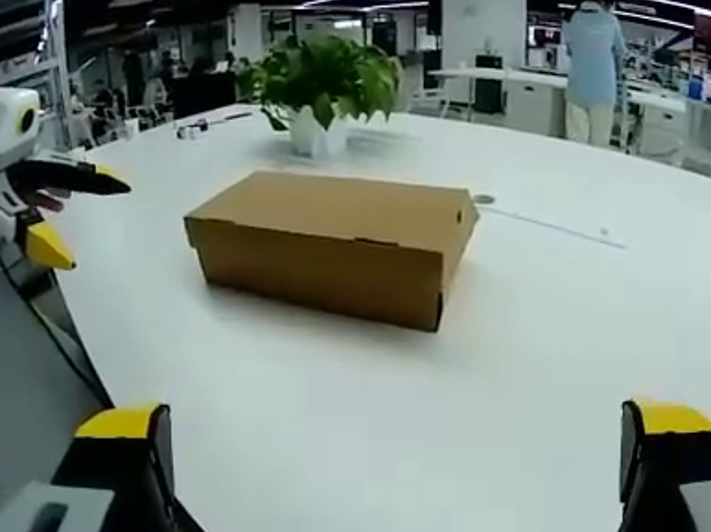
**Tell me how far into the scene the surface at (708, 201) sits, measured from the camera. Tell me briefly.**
I'd say 58.1 cm.

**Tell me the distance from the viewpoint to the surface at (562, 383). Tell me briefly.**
Looks like 29.2 cm.

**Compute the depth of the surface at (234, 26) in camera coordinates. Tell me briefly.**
546.7 cm, roughly.

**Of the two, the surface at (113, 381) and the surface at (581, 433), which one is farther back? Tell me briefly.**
Farther: the surface at (113, 381)

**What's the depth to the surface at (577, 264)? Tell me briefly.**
Approximately 44.1 cm.

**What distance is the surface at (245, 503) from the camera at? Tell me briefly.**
It's roughly 23.0 cm from the lens.

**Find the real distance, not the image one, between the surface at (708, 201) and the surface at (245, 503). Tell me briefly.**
My estimate is 96.5 cm.

